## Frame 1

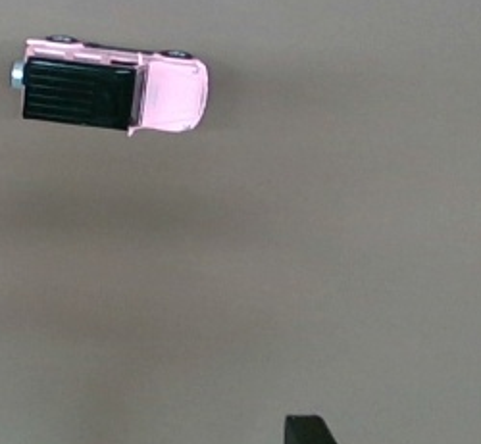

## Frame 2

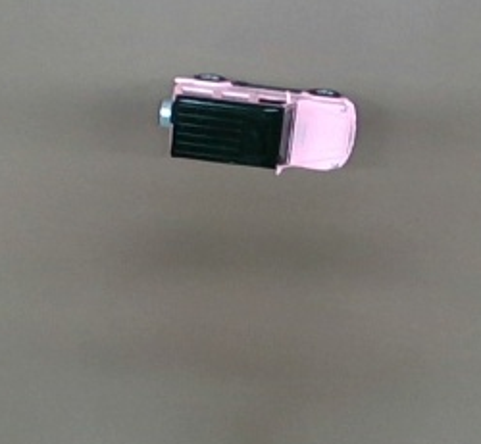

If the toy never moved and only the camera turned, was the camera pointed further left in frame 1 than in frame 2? no
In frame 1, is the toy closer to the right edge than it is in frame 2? no
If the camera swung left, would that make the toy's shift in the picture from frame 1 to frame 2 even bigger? yes
